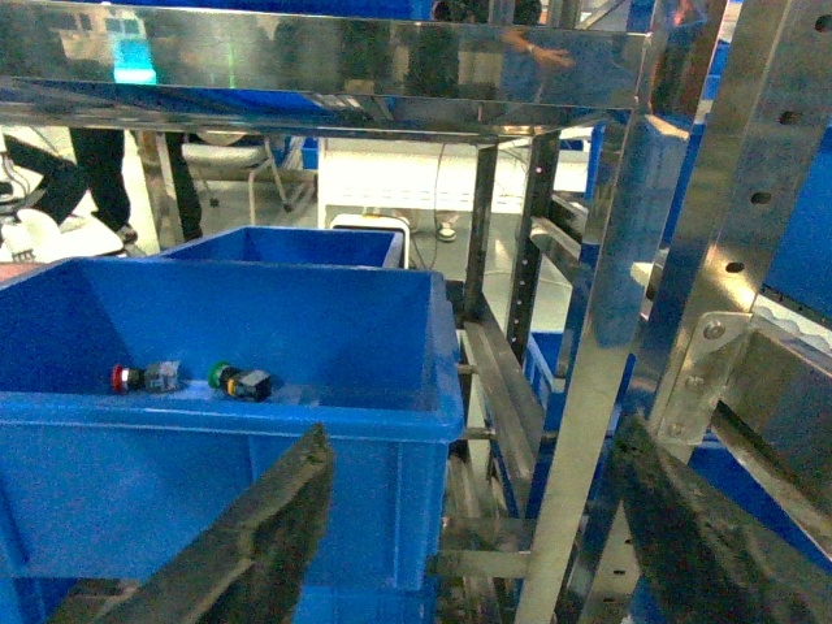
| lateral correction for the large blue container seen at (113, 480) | Left by 229mm. |
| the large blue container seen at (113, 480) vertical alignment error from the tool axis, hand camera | Down by 208mm. |
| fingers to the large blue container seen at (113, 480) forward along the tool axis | 178mm. |
